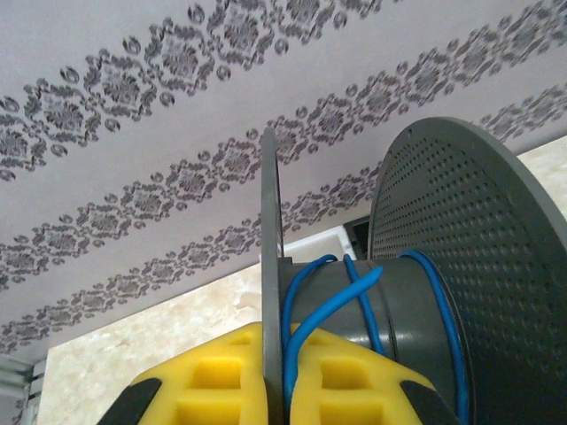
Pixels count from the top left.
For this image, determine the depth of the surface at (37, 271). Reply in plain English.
The estimated depth of the surface at (37, 271) from the camera is 0.452m.
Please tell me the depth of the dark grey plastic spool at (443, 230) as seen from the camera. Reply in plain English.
The camera is separated from the dark grey plastic spool at (443, 230) by 0.138m.
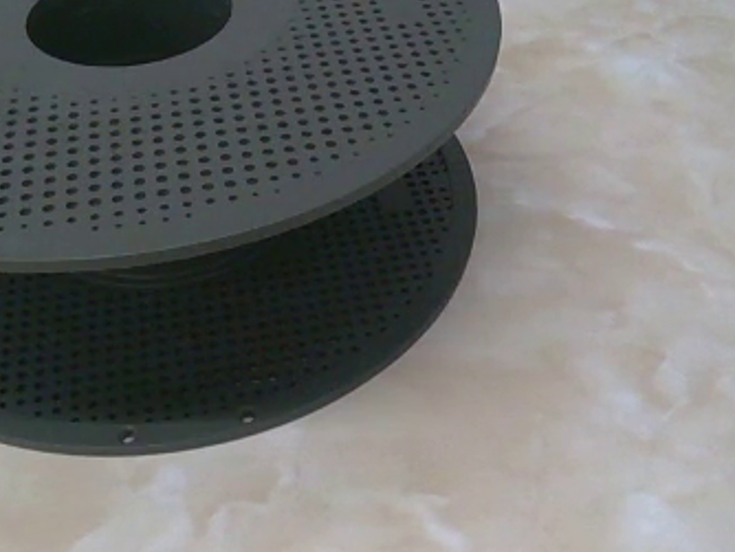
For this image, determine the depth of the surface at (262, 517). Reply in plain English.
The estimated depth of the surface at (262, 517) from the camera is 0.199m.
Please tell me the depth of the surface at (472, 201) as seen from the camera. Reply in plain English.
The camera is separated from the surface at (472, 201) by 0.278m.
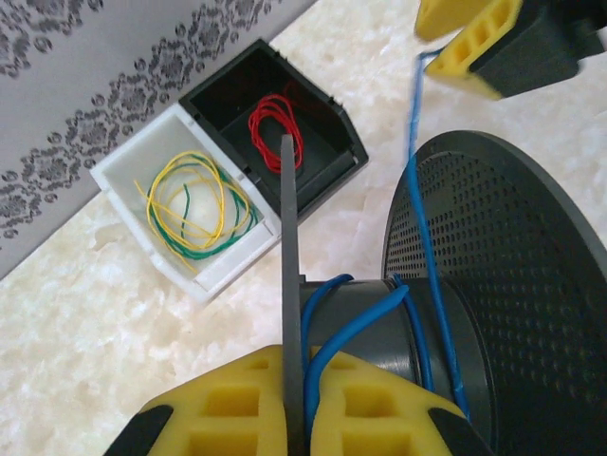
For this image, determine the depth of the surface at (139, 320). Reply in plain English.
The estimated depth of the surface at (139, 320) from the camera is 0.422m.
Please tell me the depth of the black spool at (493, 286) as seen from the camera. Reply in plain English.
The camera is separated from the black spool at (493, 286) by 0.118m.
